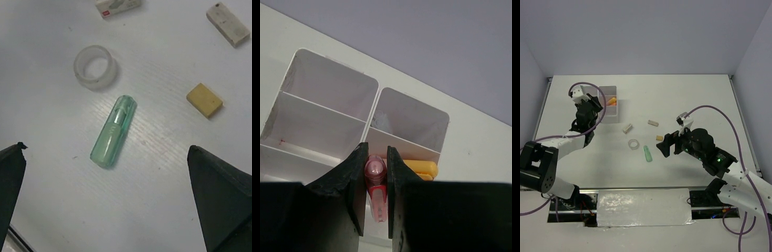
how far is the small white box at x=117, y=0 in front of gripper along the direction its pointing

0.254m

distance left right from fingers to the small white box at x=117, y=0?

Right: 0.006m

